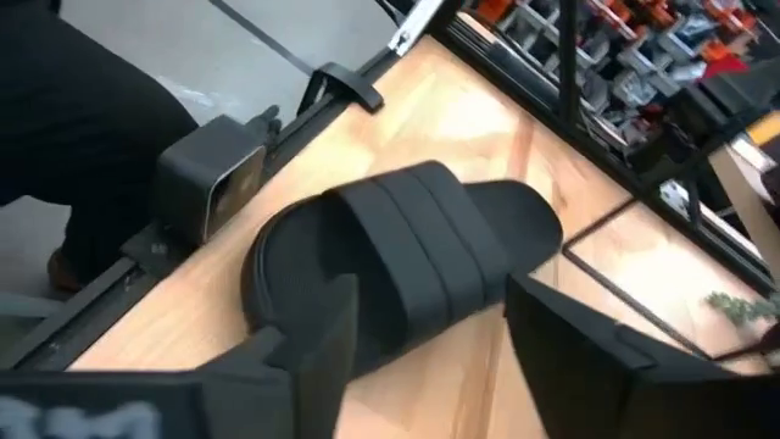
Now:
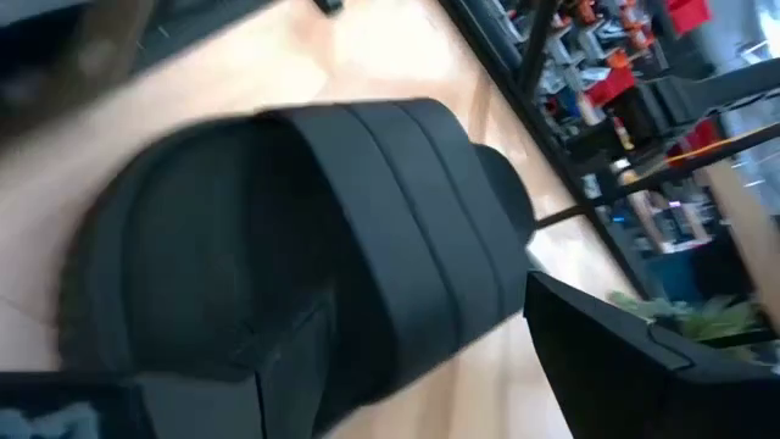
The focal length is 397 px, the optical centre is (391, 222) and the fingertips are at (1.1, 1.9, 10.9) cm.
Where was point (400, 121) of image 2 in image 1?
[407, 181]
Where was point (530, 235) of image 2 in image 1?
[560, 246]
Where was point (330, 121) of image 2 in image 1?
[363, 190]
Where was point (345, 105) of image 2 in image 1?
[373, 178]
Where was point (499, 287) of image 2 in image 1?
[483, 283]
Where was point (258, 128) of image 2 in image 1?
[324, 201]
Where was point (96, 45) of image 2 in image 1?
[247, 177]
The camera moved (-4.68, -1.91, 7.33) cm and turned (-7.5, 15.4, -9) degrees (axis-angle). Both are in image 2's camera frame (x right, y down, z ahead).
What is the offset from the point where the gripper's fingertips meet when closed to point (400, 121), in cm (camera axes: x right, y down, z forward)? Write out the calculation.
Match in image 1: (407, 181)
Lens distortion: small
Corrected for the turn = (407, 181) rotated by (7.5, -15.4, 9) degrees = (309, 120)
Shift in x = 309 - 400 = -91 px
Pixels from centre = 309 - 391 = -82 px
Depth = (focal length * move right - pixels from centre * move ahead) / shift = (397 * (-4.68) - (-82) * 7.33) / (-91) = (-1857.96 - (-601.06)) / (-91) = -1256.9 / (-91) = 13.8 cm
Right of the camera = (x - centre x) * depth / focal length = (400 - 391) * 13.8 / 397 = 0.3 cm
Down from the camera = (y - centre y) * depth / focal length = (121 - 222) * 13.8 / 397 = -3.5 cm
Offset = (right, down, depth) - fingertips = (0.3, -3.5, 13.8) - (1.1, 1.9, 10.9) = (-0.8, -5.4, 2.9) cm
Between the fingers? no
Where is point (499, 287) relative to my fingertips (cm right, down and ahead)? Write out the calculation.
Match in image 1: (483, 283)
Lens distortion: small
Corrected for the turn = (483, 283) rotated by (7.5, -15.4, 9) degrees = (368, 235)
Shift in x = 368 - 499 = -131 px
Pixels from centre = 368 - 391 = -23 px
Depth = (focal length * move right - pixels from centre * move ahead) / shift = (397 * (-4.68) - (-23) * 7.33) / (-131) = (-1857.96 - (-168.59)) / (-131) = -1689.37 / (-131) = 12.9 cm
Right of the camera = (x - centre x) * depth / focal length = (499 - 391) * 12.9 / 397 = 3.5 cm
Down from the camera = (y - centre y) * depth / focal length = (287 - 222) * 12.9 / 397 = 2.1 cm
Offset = (right, down, depth) - fingertips = (3.5, 2.1, 12.9) - (1.1, 1.9, 10.9) = (2.4, 0.2, 2.0) cm
Between the fingers? no
